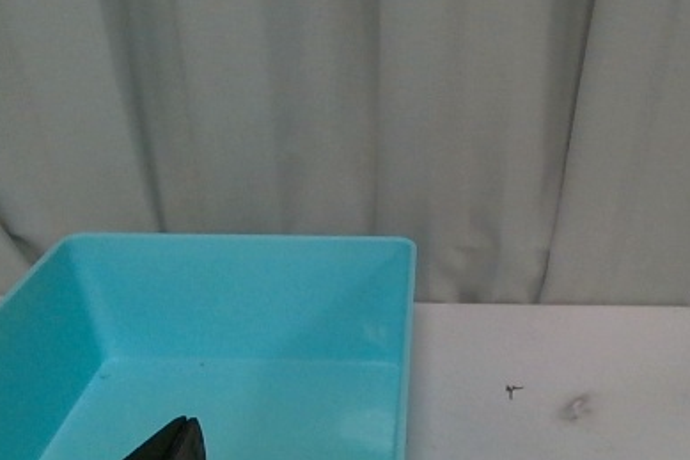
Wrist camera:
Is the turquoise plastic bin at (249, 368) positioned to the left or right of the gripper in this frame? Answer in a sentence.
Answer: Horizontally, the turquoise plastic bin at (249, 368) is offset from the gripper to the left.
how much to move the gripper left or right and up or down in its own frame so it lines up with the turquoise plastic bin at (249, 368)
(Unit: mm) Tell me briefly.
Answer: You'd move 127 mm left and 248 mm down.
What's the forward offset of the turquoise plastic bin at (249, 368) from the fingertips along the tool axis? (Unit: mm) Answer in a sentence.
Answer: Ignoring sideways offset, the turquoise plastic bin at (249, 368) is ahead of the fingertips along the gripper's pointing direction by 334 mm.
